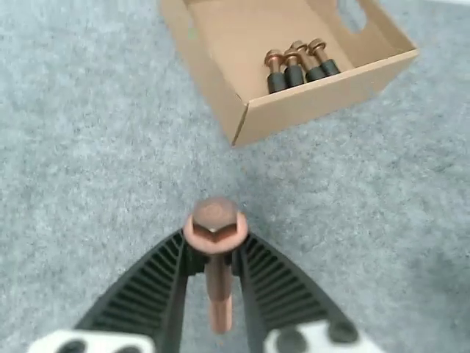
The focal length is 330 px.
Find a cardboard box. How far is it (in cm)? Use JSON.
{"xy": [224, 38], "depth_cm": 36.0}
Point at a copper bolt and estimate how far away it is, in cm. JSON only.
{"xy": [275, 56], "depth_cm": 34.8}
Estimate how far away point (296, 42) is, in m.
0.36
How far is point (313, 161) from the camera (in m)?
0.32
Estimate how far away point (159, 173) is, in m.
0.28
